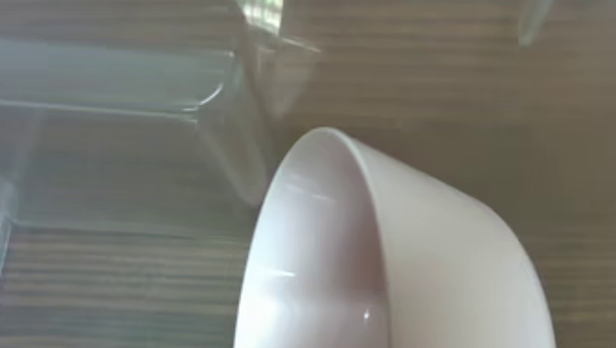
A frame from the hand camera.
Prompt: In terms of distance to the camera, which is greater: the surface at (570,304) or the pale pink bowl at (420,345)?
1: the surface at (570,304)
2: the pale pink bowl at (420,345)
Response: 1

Prompt: What's the depth of the surface at (302,243) in this frame?
1: 168mm
2: 116mm
Response: 1

Prompt: Need the farther of the surface at (412,295) and the surface at (537,266) from the camera.
1: the surface at (412,295)
2: the surface at (537,266)
Response: 2

